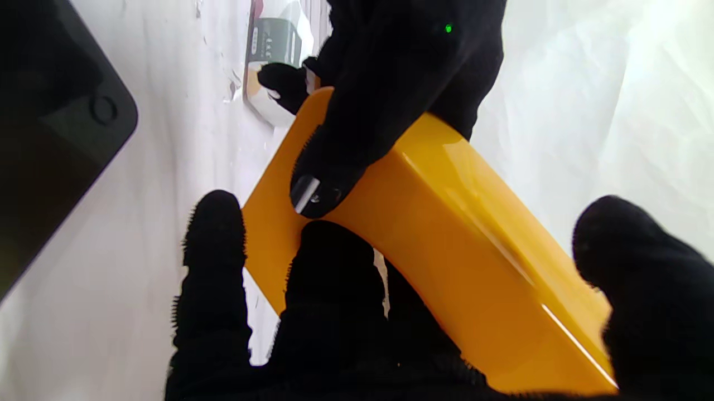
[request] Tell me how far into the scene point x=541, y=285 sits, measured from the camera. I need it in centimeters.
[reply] approx. 8.6 centimeters
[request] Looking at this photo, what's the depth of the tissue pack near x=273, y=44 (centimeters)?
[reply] approx. 28.9 centimeters
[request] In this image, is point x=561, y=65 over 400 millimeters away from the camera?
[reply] yep
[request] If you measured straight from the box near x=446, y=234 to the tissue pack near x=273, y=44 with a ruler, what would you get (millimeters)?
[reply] approx. 276 millimeters
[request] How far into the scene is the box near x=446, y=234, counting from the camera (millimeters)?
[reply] approx. 88 millimeters
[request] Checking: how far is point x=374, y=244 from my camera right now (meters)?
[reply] approx. 0.097 meters
